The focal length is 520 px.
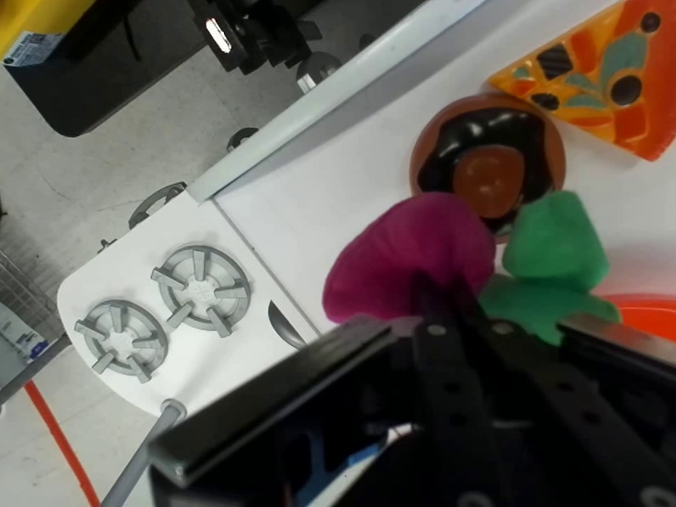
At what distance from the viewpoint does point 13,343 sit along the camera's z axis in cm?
127.8

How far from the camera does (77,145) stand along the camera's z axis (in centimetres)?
119.1

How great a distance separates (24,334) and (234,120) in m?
0.735

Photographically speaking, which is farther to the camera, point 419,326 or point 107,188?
point 107,188

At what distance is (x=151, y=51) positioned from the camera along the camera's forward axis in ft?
1.110

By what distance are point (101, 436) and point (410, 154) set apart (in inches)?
64.96

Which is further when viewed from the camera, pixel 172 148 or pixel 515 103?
pixel 172 148

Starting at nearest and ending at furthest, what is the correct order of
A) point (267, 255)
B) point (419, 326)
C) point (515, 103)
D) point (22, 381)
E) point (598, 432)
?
1. point (598, 432)
2. point (419, 326)
3. point (515, 103)
4. point (267, 255)
5. point (22, 381)

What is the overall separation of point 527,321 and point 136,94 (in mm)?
307

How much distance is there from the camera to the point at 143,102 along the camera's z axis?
112.0 centimetres

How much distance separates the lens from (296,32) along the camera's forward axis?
38.9cm

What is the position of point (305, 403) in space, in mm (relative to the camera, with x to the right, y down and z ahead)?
(-6, 29, 99)

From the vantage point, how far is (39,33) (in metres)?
0.299

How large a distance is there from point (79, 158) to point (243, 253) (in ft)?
3.648

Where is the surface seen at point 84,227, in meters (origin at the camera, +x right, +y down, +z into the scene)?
(-0.620, -0.063, 1.282)

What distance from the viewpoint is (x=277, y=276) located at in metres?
0.263

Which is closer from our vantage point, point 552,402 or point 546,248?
point 552,402

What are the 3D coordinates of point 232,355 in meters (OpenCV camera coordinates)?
(-0.156, 0.153, 0.774)

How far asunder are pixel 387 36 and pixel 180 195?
22.47 inches

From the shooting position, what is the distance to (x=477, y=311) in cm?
13.9

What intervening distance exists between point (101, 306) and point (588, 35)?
756 millimetres

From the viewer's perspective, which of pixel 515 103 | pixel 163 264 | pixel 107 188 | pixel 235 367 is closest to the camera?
pixel 515 103

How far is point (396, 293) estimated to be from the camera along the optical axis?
173 millimetres
